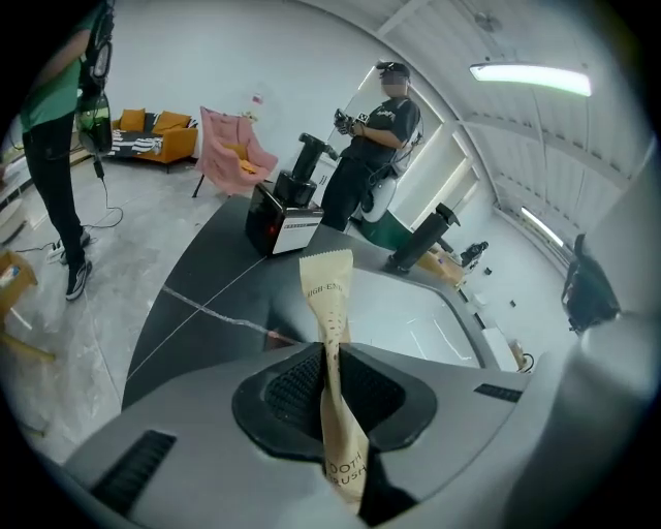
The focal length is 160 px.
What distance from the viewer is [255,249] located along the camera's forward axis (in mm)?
203

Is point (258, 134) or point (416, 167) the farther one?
point (416, 167)

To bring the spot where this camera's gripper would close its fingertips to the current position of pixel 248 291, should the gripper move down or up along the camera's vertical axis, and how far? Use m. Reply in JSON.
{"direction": "up", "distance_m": 0.023}

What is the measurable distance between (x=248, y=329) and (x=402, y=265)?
353mm

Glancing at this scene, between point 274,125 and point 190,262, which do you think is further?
point 274,125

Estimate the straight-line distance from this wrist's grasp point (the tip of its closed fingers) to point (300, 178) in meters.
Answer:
0.170

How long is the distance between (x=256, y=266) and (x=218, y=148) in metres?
1.426

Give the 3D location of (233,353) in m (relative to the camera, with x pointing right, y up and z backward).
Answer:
(-0.083, -0.077, -0.110)

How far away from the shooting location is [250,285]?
0.165 meters

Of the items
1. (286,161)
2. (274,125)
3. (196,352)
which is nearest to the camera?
(196,352)

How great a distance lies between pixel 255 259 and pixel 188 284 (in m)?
0.086

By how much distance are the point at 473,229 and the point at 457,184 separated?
1.746m

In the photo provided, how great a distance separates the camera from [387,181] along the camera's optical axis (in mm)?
1013

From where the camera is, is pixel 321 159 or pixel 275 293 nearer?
pixel 275 293

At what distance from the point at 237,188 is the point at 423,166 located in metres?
3.192

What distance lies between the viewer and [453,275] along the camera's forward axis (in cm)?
244.5

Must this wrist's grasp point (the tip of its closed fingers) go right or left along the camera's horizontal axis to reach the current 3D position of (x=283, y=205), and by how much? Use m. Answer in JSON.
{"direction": "left", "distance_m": 0.063}

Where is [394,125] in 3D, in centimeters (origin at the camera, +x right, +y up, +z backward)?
(35.7, 79.2, -67.3)

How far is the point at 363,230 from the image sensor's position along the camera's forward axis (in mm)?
2766

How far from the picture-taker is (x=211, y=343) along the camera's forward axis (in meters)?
0.104

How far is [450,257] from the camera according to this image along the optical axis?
2.605m

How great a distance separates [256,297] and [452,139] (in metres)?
3.980

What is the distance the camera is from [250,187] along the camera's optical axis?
1.345 m

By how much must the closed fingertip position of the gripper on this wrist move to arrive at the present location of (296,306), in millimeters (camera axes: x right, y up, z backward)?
(-49, 3, -69)

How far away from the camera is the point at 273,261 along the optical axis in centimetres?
20.7

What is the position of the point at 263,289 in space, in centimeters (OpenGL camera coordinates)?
(-7.8, -3.0, -17.1)

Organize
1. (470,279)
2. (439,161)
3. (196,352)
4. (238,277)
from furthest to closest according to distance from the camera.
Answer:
(470,279)
(439,161)
(238,277)
(196,352)
